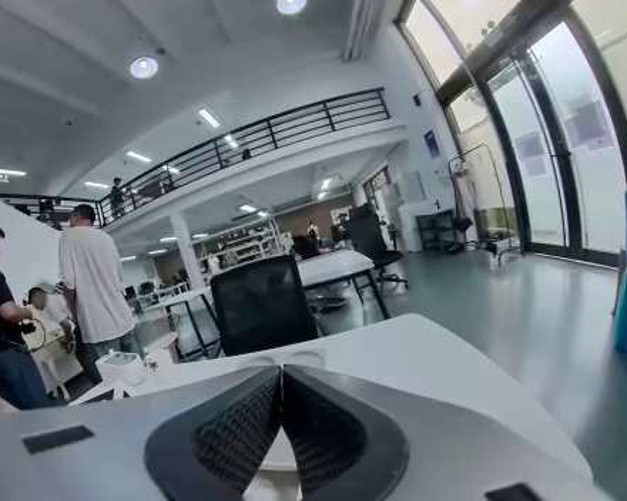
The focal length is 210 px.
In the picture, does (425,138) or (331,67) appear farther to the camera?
(331,67)

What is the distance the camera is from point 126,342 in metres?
1.07

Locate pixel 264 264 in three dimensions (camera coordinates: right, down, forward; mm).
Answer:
(-264, 72, 1131)

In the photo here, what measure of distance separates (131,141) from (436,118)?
6.74 metres

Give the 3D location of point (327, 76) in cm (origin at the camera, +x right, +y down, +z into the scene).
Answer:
(41.3, -390.6, 412.8)

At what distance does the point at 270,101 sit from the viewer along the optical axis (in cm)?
423.1

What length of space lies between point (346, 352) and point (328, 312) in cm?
215.9

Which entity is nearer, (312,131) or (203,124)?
(312,131)

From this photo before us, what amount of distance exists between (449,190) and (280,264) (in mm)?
3642

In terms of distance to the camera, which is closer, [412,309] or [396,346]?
[396,346]

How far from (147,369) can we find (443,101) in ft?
15.29

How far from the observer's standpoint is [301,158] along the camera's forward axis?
415.2 cm

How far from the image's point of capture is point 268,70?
3.98 m

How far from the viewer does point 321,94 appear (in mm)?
4201

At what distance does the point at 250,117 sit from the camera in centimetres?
429.3

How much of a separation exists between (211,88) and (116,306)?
16.956 ft

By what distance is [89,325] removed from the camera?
2.762ft

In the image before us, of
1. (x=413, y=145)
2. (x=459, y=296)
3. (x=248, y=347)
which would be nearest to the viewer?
(x=248, y=347)

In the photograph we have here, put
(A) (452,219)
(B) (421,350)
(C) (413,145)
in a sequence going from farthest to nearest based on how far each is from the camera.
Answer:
(C) (413,145) > (A) (452,219) > (B) (421,350)

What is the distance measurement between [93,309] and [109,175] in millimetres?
7469

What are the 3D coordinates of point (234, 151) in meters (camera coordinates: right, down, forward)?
(-1.756, -2.299, 4.473)

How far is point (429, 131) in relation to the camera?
11.110 feet

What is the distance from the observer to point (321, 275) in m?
1.48
